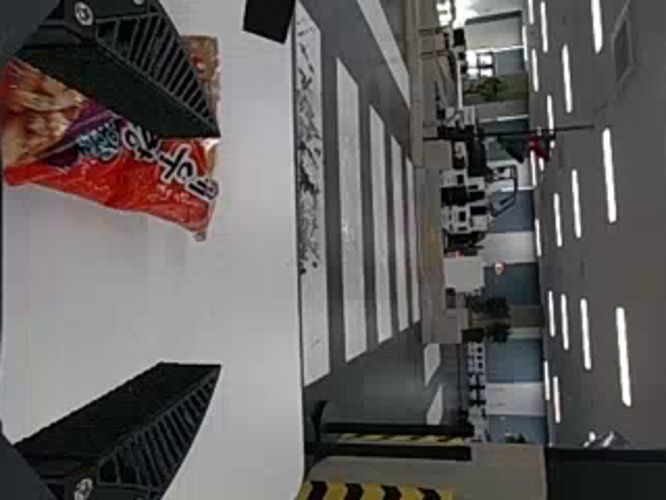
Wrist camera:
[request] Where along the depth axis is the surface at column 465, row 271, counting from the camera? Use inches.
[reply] 341.4in
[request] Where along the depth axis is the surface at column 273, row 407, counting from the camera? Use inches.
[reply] 23.2in
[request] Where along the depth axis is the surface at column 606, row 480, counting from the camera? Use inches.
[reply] 51.1in
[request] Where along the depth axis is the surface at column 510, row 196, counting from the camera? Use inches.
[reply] 492.1in
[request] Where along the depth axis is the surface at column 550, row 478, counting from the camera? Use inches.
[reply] 53.4in
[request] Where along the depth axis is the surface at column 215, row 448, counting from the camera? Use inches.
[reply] 18.6in
